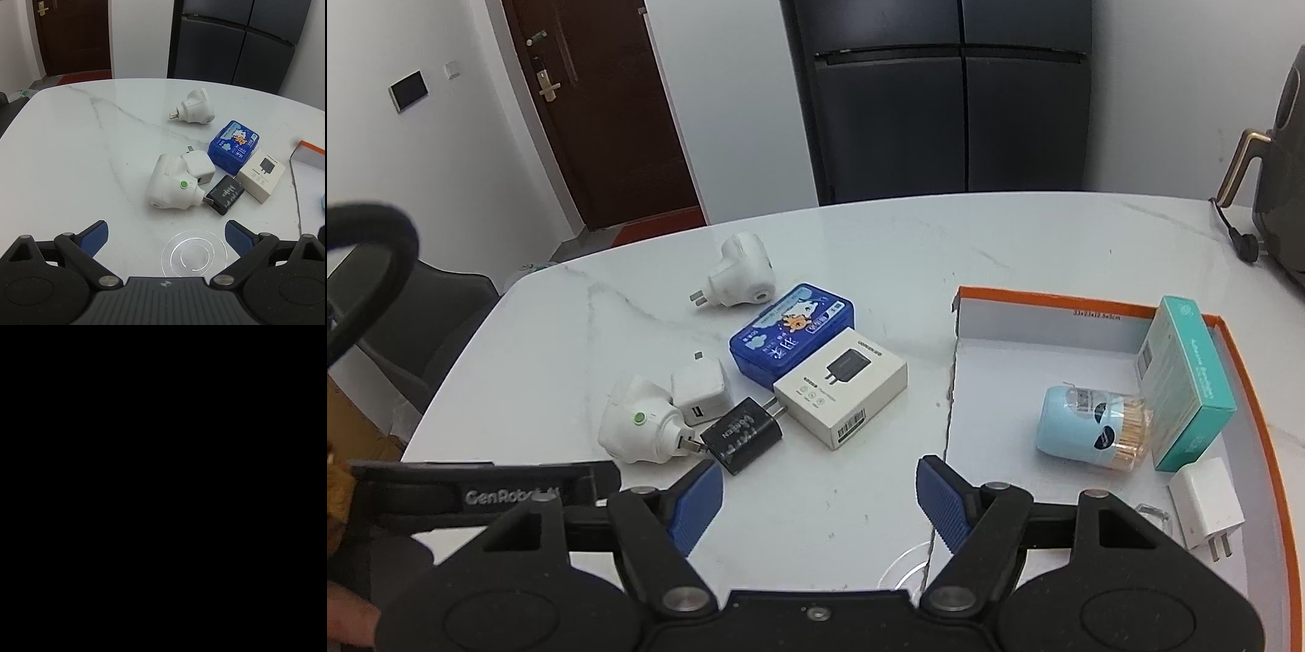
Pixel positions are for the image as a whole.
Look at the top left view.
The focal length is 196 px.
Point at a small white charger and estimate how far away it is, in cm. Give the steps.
Position in the image: (198, 167)
Edges: (191, 151), (208, 182)
Size in pixels = √((208 - 191)² + (182 - 151)²) = 35 px
True size ≈ 5.0 cm
Depth = focal length · true size / size in pixels = 196 · 5.0 / 35 = 28.0 cm
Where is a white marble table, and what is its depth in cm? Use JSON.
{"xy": [63, 146], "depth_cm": 29.9}
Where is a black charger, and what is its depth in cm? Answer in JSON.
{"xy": [225, 194], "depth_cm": 24.5}
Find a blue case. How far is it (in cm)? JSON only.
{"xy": [233, 147], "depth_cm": 27.9}
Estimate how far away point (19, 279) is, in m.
0.049
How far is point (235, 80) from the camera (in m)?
1.174
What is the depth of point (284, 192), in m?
0.282
